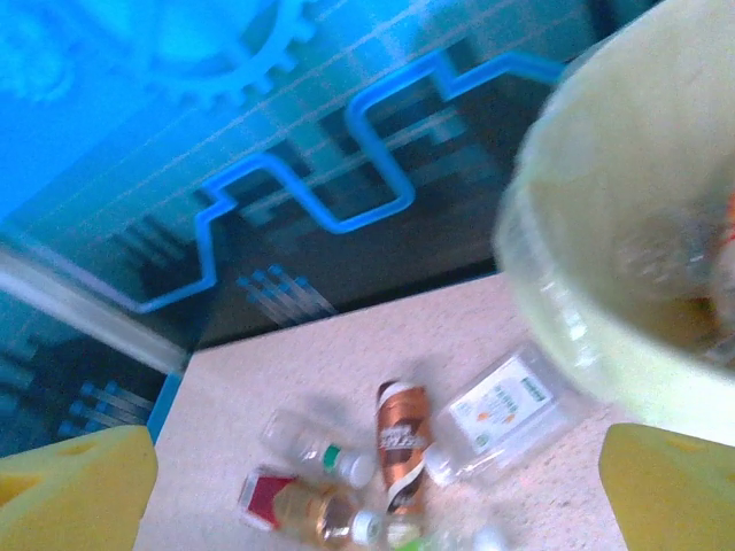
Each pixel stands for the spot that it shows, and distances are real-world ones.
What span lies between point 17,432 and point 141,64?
24.78 inches

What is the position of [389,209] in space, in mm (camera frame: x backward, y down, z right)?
(-559, -88, 26)

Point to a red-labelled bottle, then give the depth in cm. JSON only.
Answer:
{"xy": [270, 496], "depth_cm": 51.1}

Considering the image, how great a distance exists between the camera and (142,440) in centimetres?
8.9

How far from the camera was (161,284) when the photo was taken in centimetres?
76.0

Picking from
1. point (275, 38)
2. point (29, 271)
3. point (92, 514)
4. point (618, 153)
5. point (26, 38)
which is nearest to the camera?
point (92, 514)

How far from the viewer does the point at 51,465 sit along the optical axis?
7.2 centimetres

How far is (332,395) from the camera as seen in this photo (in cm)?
63.9

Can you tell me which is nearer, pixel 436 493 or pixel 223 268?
pixel 436 493

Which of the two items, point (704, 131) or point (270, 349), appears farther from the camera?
point (270, 349)

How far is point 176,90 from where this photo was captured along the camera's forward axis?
1.544 ft

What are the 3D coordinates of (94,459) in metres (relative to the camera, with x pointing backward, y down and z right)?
(-0.074, 0.030, -0.046)

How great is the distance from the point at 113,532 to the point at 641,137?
341 mm

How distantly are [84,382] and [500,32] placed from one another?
0.865m

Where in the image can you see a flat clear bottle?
[498, 408]

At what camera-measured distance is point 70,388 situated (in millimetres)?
794

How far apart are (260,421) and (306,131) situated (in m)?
0.444

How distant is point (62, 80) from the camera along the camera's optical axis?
48.1cm

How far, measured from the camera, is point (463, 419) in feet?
1.470

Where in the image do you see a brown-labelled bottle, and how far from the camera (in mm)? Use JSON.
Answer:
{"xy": [402, 442], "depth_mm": 468}
